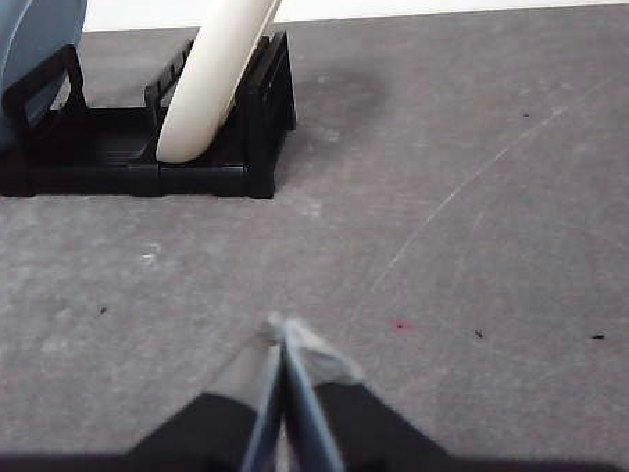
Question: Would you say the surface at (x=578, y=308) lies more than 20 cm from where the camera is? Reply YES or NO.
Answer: YES

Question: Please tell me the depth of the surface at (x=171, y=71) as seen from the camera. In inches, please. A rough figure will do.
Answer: Its depth is about 17 in.

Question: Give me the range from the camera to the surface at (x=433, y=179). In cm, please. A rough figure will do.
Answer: The depth is 43 cm.

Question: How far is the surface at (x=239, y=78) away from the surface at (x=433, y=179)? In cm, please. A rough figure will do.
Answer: roughly 15 cm

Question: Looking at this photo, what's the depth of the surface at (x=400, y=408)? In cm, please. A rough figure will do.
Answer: 28 cm, roughly.

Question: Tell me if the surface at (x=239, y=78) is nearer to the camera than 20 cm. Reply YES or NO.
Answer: NO

